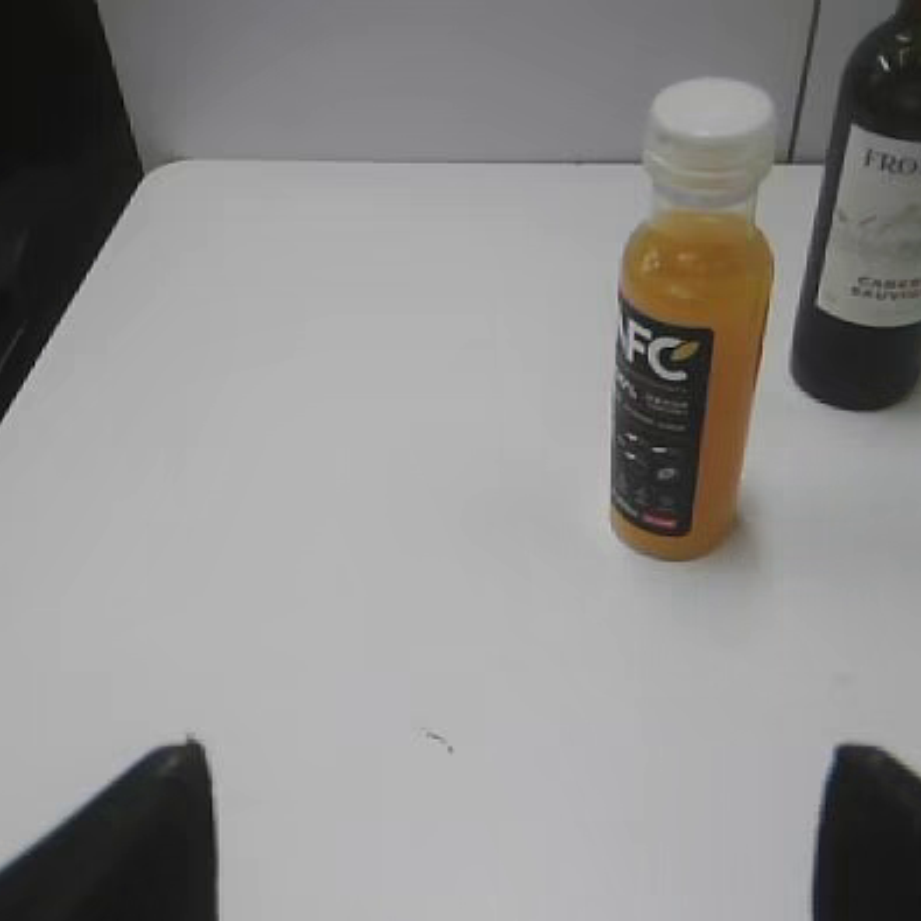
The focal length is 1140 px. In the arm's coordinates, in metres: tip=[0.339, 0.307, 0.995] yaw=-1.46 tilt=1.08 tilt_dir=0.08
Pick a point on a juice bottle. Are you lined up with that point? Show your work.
Juice bottle: pixel (691, 327)
Where the gripper would land, going straight down: below the image
Offset right in the image ≈ 0.070 m
Offset up in the image ≈ 0.249 m
Image right, in the arm's axes = (cos(yaw), sin(yaw)) = (cos(-1.46), sin(-1.46)) = (0.111, -0.994)
Image up, in the arm's axes = (-sin(yaw), cos(yaw)) = (0.994, 0.111)
Move = offset right × image right + offset up × image up = 0.070 × (0.111, -0.994) + 0.249 × (0.994, 0.111) = (0.255, -0.042) m
New position = tip + move = (0.339, 0.307) + (0.255, -0.042) = (0.594, 0.265) m
Distance to move = √(0.255² + (-0.042)²) = 0.258 m
Lined up (within 0.02 m)? 0.258 ≥ 0.02, so no
